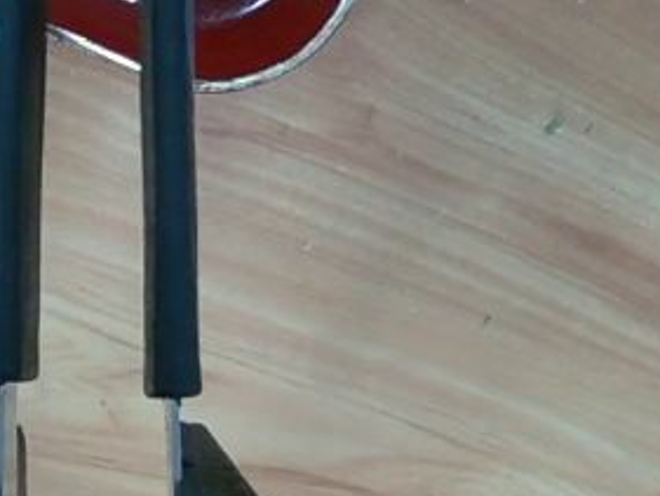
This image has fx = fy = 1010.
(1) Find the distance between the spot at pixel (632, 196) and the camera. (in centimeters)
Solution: Estimated at 27.6 centimeters.
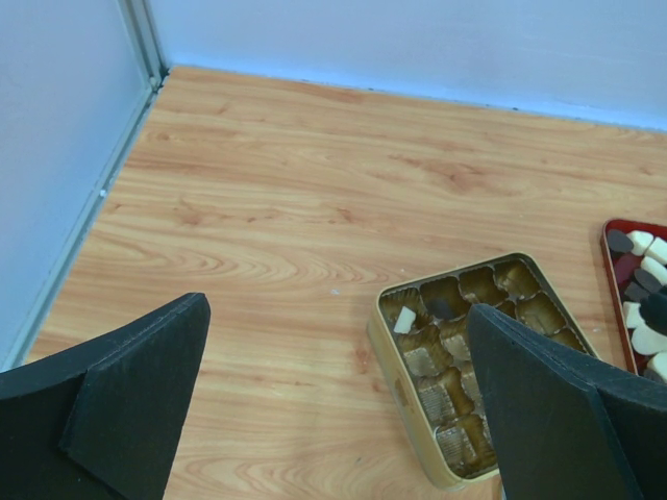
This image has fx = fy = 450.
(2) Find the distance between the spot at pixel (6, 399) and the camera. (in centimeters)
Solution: Estimated at 6.2 centimeters.
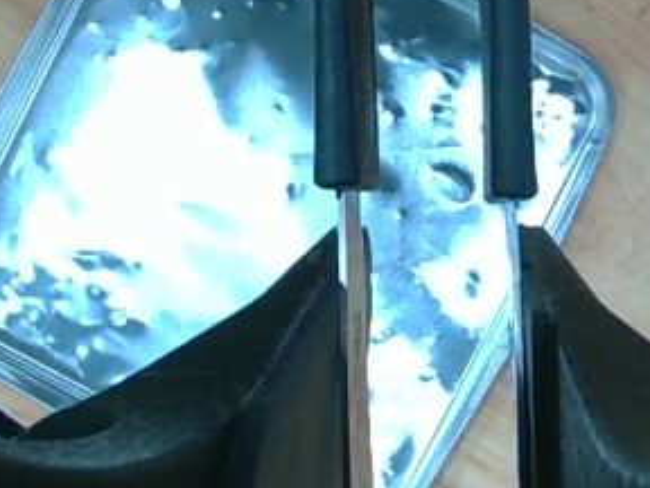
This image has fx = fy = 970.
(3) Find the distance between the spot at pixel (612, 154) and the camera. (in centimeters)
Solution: Estimated at 32.0 centimeters.
